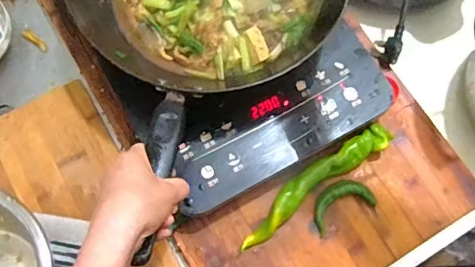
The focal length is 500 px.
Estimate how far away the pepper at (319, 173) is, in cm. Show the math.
Edge pixels: (240, 249), (391, 132)
Physical size ≈ 23.3 cm
Size in pixels = sqrt((391 - 240)^2 + (249 - 132)^2) = 191 px
Distance from the camera = focal length * physical size / size in pixels = 500 * 23.3 / 191 = 61.0 cm
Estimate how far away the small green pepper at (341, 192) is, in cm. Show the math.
Edge pixels: (314, 221), (369, 188)
Physical size ≈ 7.8 cm
Size in pixels = sqrt((369 - 314)^2 + (221 - 188)^2) = 64 px
Distance from the camera = focal length * physical size / size in pixels = 500 * 7.8 / 64 = 60.9 cm
